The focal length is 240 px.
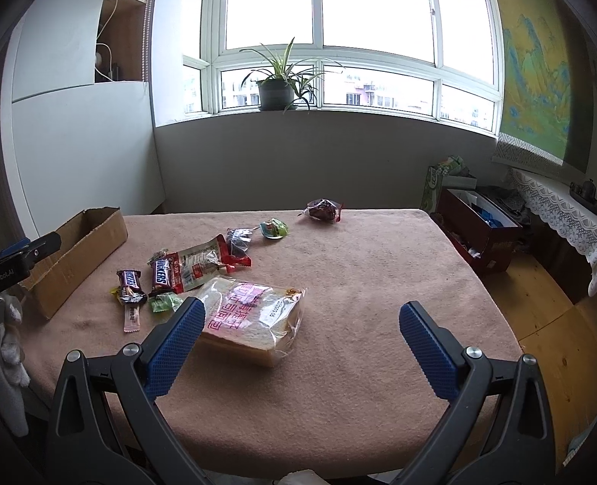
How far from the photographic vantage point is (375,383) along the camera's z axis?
17.4 centimetres

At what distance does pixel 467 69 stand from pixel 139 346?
220.5 centimetres

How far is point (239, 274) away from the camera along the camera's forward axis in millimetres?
309

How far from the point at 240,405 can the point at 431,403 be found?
6.50 inches

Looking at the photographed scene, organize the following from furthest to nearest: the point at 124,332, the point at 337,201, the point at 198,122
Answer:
the point at 337,201, the point at 198,122, the point at 124,332

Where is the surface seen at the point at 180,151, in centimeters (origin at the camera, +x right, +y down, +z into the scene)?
(-46.2, -35.2, 78.8)

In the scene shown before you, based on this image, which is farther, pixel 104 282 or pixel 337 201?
pixel 337 201

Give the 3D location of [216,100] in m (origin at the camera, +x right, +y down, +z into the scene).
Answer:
(-0.554, -0.944, 1.294)

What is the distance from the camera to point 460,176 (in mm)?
743

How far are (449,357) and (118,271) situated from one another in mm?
378

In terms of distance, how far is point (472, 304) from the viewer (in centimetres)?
23.1

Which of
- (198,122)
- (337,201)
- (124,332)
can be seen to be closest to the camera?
(124,332)

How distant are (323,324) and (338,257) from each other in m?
0.125

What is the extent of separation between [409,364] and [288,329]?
0.402 feet

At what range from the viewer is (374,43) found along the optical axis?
1.112 m

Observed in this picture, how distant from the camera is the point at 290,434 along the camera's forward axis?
0.138 metres

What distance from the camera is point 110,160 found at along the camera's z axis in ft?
1.725

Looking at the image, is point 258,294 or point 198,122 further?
point 198,122

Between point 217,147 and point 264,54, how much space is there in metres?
0.937

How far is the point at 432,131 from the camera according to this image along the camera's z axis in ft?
2.451

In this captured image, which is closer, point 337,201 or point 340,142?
point 340,142

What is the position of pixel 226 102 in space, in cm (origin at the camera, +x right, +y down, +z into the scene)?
(-49.8, -95.4, 135.7)

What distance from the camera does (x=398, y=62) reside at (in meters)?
1.146
